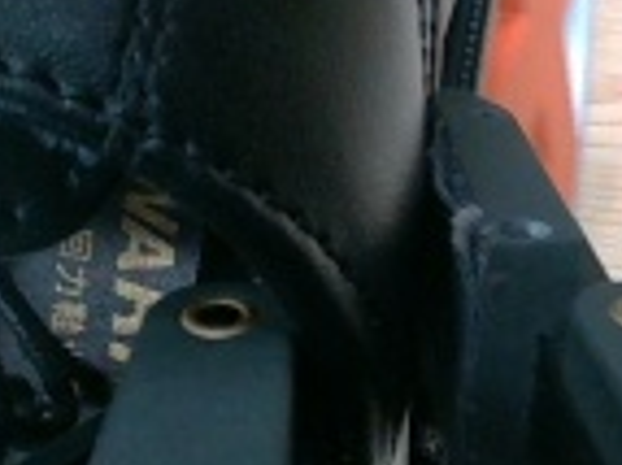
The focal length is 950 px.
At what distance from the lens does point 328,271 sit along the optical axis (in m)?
0.077

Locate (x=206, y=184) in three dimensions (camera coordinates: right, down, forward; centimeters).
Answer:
(-0.8, -0.4, 6.8)

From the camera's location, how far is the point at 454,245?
0.276ft

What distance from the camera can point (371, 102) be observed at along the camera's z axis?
80 mm

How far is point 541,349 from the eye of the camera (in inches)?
3.19

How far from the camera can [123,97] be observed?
0.064 meters

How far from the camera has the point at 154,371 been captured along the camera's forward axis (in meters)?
0.072

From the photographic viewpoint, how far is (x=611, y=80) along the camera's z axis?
0.306 meters

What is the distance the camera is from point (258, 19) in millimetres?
70

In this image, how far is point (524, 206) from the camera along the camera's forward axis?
8.6 cm

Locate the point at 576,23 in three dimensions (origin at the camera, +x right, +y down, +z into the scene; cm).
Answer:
(8.5, -6.7, 29.7)

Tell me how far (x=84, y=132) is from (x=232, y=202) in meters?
0.012

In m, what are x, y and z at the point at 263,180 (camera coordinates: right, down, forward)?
(-0.004, -0.004, 0.072)

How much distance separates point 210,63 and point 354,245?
0.021m
